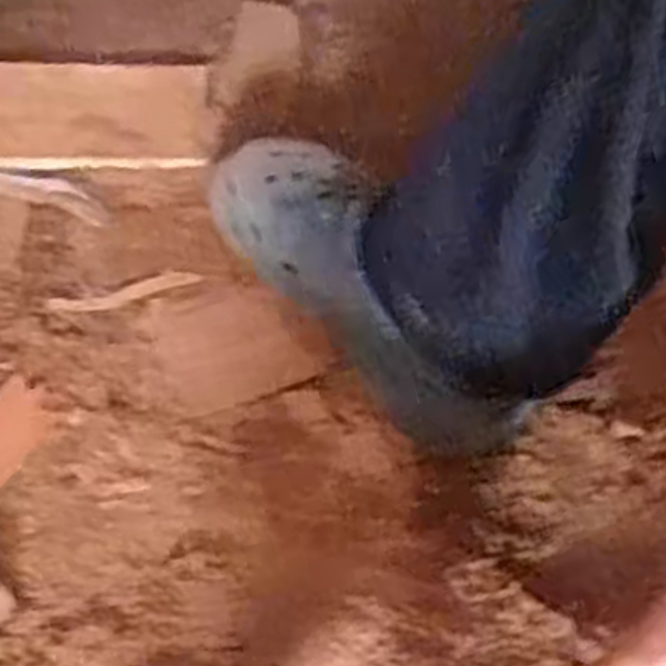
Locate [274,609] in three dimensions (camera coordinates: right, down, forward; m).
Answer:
(-0.033, 0.156, 0.645)

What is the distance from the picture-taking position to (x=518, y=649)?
25.47 inches

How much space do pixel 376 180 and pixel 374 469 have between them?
0.191m

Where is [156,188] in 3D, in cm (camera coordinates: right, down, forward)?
(-12.3, -9.9, 81.7)

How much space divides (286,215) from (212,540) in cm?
21.2

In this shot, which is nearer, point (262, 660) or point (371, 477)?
point (262, 660)

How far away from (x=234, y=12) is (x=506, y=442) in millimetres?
416

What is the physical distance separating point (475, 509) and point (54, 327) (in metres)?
0.291

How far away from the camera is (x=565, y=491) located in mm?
745

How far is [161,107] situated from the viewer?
0.861 metres

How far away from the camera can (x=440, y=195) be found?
0.757 metres

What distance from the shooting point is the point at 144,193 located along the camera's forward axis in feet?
2.673

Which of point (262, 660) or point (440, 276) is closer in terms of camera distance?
point (262, 660)

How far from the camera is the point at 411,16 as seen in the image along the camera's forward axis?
989 millimetres

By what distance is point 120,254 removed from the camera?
2.574 feet

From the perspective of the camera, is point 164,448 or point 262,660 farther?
point 164,448

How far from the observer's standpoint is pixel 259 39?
3.053 feet

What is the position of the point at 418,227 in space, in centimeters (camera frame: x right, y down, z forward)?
(5.4, -6.6, 76.0)

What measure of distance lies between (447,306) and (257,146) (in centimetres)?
16.2

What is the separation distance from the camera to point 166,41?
98.0cm

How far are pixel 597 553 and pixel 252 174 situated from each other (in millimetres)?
322
